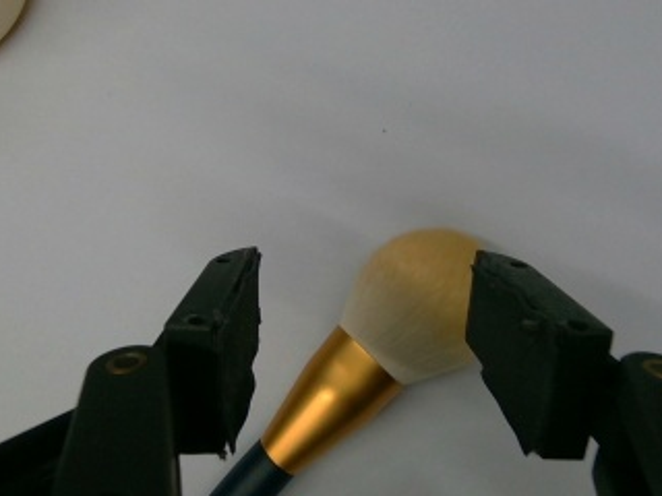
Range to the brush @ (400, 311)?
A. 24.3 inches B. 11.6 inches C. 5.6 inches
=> C
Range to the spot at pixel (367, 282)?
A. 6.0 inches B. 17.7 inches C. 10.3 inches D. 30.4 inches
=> A
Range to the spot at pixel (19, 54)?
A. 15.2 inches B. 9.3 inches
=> B
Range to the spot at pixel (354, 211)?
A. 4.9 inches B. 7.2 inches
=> B
